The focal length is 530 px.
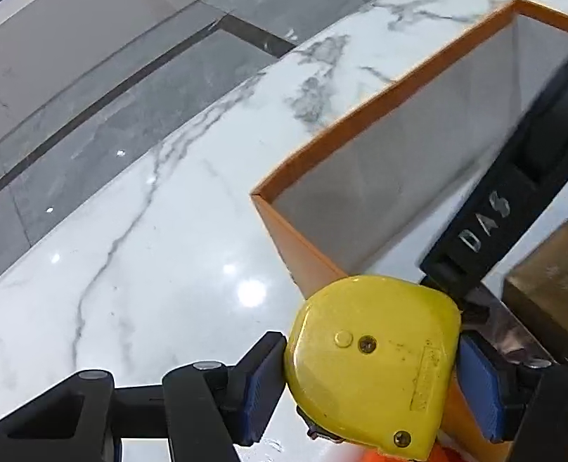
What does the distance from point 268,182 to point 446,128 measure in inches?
5.23

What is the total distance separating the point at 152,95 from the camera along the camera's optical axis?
4.213 feet

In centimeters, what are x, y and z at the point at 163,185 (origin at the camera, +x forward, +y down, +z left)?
(42.9, -3.6, 10.1)

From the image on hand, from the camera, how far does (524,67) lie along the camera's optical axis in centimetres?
31.7

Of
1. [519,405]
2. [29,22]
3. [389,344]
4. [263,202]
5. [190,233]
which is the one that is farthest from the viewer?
[29,22]

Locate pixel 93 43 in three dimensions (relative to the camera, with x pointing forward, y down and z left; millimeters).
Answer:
(1424, -540, 582)

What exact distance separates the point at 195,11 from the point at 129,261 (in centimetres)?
133.3

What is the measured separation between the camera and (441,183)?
1.098ft

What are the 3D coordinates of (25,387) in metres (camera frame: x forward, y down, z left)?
(0.348, 0.116, 0.197)

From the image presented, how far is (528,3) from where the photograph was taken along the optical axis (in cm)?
27.7

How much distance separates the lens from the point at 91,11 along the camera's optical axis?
4.477 ft

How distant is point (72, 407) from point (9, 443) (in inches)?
0.68

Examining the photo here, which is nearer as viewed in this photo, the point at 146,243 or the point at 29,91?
the point at 146,243

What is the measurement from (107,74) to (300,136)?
1.207 meters

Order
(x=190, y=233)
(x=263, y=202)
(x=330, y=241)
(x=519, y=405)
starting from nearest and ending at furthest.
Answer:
(x=519, y=405)
(x=263, y=202)
(x=330, y=241)
(x=190, y=233)

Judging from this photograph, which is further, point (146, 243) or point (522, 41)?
point (146, 243)

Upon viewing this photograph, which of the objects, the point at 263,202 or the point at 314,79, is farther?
the point at 314,79

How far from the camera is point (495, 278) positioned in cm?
29.2

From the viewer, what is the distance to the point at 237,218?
1.260 ft

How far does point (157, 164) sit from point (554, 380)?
0.408 meters

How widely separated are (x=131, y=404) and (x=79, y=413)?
11 mm

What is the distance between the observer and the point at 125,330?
353 mm

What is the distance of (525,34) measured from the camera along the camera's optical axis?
0.971 ft
